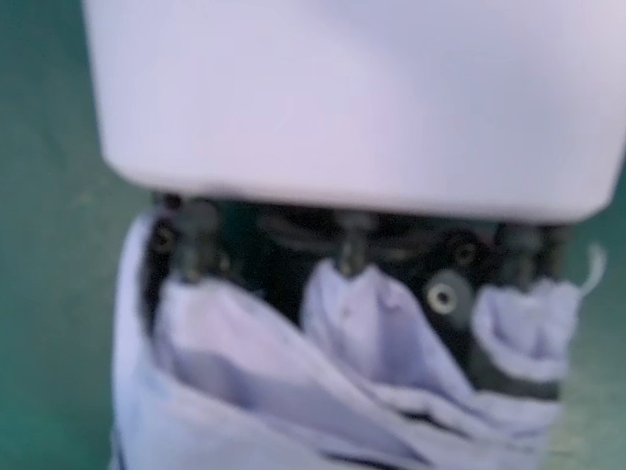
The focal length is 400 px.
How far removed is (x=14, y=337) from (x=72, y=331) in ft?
0.038

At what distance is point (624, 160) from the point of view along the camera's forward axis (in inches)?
2.32

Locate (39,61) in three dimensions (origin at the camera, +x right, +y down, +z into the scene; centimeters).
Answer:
(-4.0, -2.3, 6.6)

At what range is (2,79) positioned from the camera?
0.221 feet

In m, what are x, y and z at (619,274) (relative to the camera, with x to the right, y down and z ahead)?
(0.052, 0.006, 0.064)

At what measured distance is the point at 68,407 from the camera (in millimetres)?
87

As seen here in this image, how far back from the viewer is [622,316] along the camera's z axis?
6.6cm

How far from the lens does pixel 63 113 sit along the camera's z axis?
0.224 feet

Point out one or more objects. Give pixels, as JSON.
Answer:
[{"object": "smooth hard handle", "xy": [378, 47]}, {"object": "umbrella", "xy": [335, 466]}]

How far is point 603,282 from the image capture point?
0.065 m

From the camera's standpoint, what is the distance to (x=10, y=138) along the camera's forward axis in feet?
0.229

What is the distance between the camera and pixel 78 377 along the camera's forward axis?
84mm
